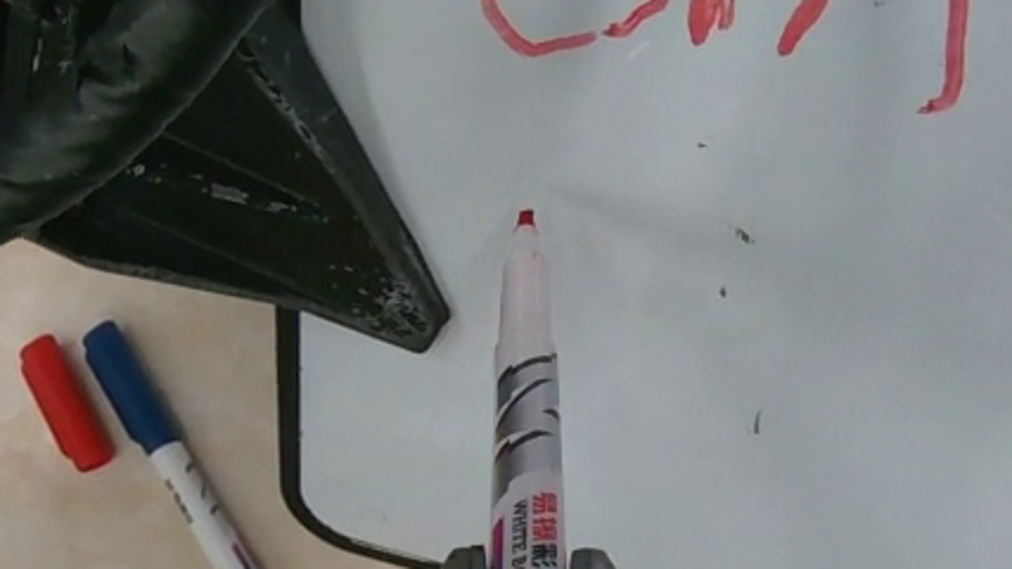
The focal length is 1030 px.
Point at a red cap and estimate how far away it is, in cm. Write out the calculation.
Pixel: (46, 363)
Opposite edges: (34, 343), (96, 468)
Size in the image = √((96 - 34)² + (468 - 343)²) = 140 px
True size ≈ 4.2 cm
Distance = focal length × true size / size in the image = 1030 × 4.2 / 140 = 30.9 cm
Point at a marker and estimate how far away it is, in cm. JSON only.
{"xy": [110, 356], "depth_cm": 30.4}
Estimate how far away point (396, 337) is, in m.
0.22
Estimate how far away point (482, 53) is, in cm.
18.9
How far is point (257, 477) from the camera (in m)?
0.31
